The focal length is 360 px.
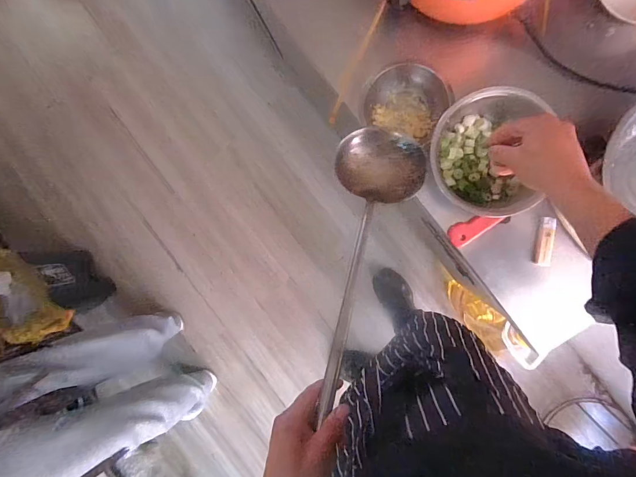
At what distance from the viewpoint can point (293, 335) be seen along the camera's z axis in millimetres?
1501

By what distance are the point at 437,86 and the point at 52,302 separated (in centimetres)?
153.3

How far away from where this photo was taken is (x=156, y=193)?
1.558m

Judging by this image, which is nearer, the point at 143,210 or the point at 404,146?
the point at 404,146

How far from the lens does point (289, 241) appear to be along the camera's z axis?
1.485m

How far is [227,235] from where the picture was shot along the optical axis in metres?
1.534

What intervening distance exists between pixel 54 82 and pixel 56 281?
2.929ft

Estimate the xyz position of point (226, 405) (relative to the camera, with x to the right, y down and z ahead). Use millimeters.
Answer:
(-410, 745, 1607)

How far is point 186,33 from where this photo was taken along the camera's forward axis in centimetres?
161.9

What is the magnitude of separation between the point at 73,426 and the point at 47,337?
656mm

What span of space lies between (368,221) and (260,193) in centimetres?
104.8

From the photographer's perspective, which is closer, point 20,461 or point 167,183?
point 20,461

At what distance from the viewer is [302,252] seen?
1467mm

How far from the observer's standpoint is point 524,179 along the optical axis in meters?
0.453

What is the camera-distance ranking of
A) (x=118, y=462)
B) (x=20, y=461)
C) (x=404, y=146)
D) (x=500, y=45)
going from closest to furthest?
(x=404, y=146) → (x=500, y=45) → (x=20, y=461) → (x=118, y=462)

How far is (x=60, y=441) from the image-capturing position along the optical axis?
2.745 feet

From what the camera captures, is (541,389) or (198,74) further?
(198,74)

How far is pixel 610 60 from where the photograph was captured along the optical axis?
592 millimetres

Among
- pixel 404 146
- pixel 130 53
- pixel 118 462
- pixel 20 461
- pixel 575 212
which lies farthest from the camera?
pixel 130 53

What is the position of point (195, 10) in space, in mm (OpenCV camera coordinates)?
(-546, -1019, 1616)

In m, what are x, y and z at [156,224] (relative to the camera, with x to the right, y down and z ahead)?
(-0.703, -0.061, 1.580)

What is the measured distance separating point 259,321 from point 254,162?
0.675 metres

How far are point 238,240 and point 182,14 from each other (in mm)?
1029
